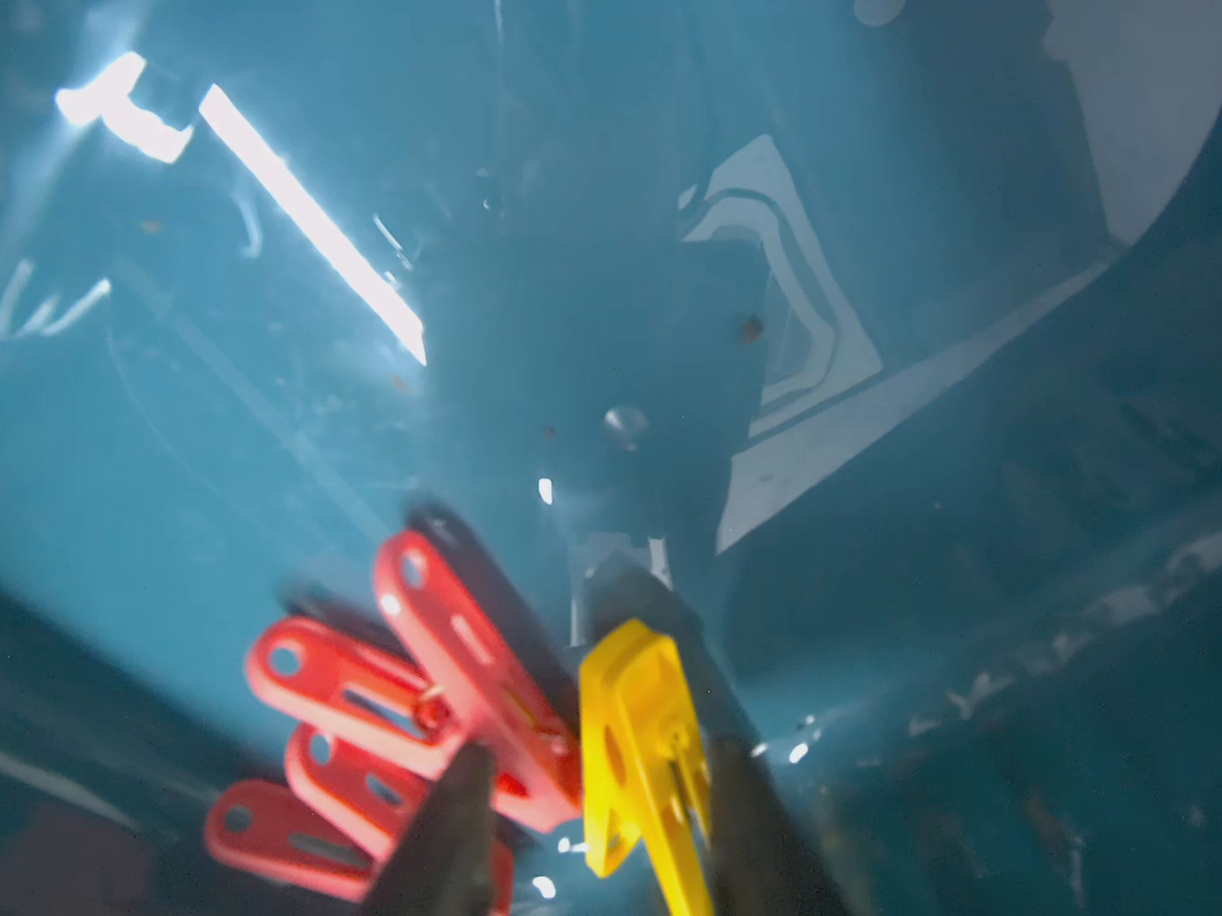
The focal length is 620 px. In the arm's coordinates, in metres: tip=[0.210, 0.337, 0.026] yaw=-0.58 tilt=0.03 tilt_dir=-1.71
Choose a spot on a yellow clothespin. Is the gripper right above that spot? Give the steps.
Yellow clothespin: pixel (645, 763)
Spot straight below the gripper: (609, 738)
Offset right in the image ~ 0.004 m
Offset up in the image ~ 0.012 m (as if seen from straight overhead; perspective puts the point's pixel below the landing spot)
Image right, in the arm's axes = (cos(yaw), sin(yaw)) = (cos(-0.58), sin(-0.58)) = (0.836, -0.548)
Image up, in the arm's axes = (-sin(yaw), cos(yaw)) = (0.548, 0.836)
Move = offset right * image right + offset up * image up = 0.004 * (0.836, -0.548) + 0.012 * (0.548, 0.836) = (0.010, 0.008) m
Goal = tip + move = (0.210, 0.337) + (0.010, 0.008) = (0.220, 0.345) m
Distance to move = sqrt(0.010**2 + 0.008**2) = 0.013 m
Lined up (within 0.02 m)? 0.013 < 0.02, so yes
